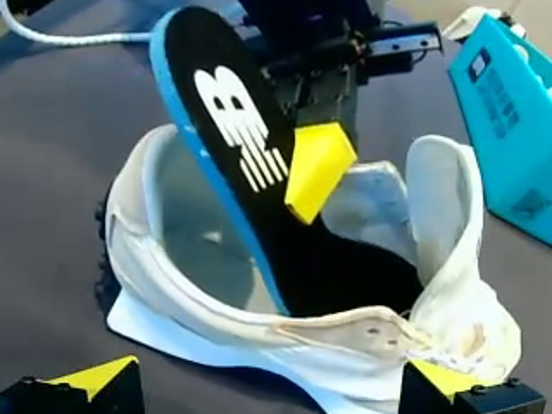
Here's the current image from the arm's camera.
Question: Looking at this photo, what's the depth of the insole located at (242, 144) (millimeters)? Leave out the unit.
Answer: 125

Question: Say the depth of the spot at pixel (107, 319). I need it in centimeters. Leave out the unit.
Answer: 19.7

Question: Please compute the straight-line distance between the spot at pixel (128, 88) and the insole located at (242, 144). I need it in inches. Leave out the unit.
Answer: 10.1

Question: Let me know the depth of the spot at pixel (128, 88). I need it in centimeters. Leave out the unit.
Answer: 32.3

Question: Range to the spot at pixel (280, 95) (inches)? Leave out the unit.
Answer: 7.4

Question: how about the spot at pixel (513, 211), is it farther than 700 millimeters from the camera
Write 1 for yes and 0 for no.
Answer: 0

